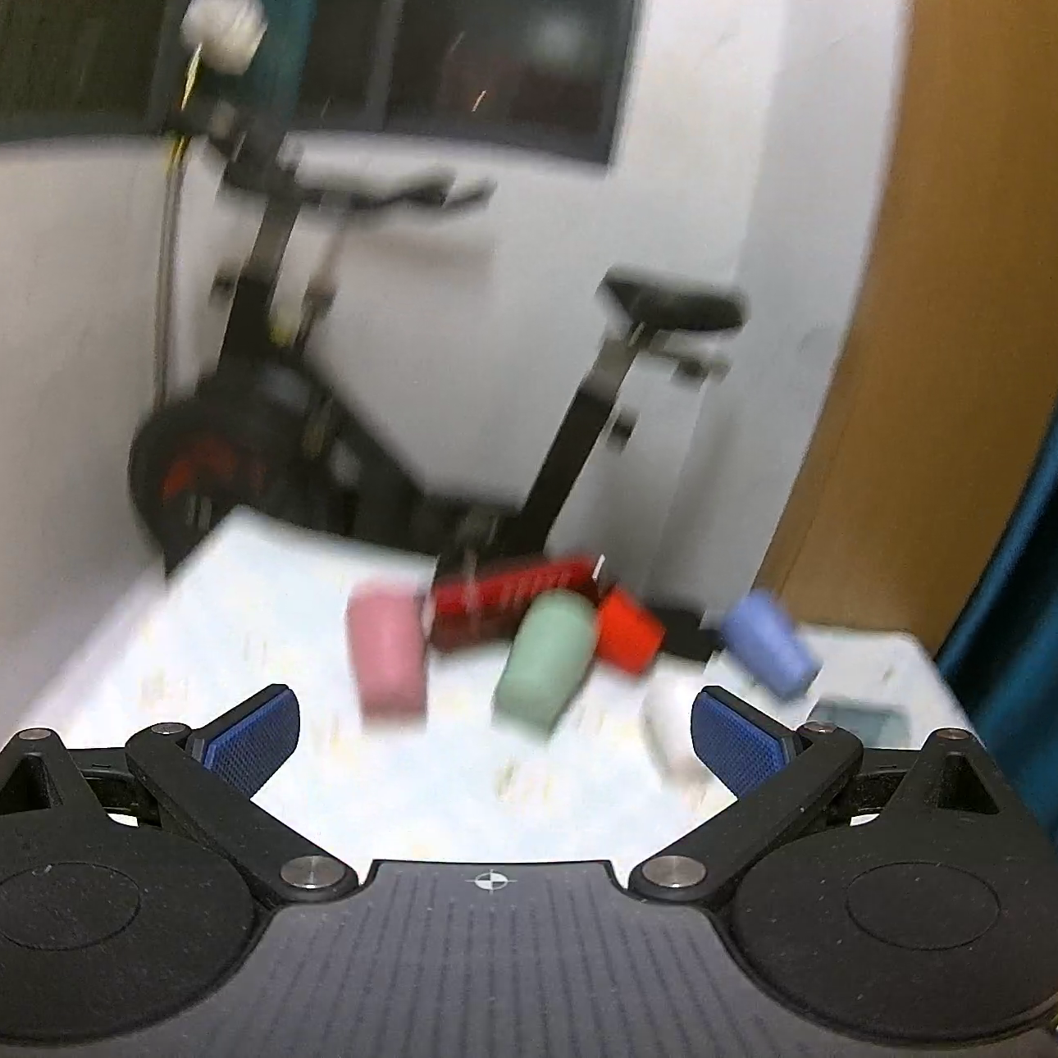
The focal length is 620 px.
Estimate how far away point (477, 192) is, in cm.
93.6
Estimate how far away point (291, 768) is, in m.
0.421
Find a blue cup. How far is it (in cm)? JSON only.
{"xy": [768, 645], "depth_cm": 57.5}
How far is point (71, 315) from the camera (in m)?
0.835
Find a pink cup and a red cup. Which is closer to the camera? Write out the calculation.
Pink cup: pixel (386, 653), depth ~ 47.4 cm
Red cup: pixel (628, 632), depth ~ 55.4 cm
Compare the depths: 47.4 < 55.4
Answer: pink cup
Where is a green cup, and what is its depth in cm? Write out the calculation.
Pixel: (544, 665)
Edges: (511, 646), (586, 678)
Apparent span = sqrt((586 - 511)**2 + (678 - 646)**2) = 82 px
True span ~ 7.1 cm
Distance = focal length * true span / apparent span = 620 * 7.1 / 82 = 53.7 cm
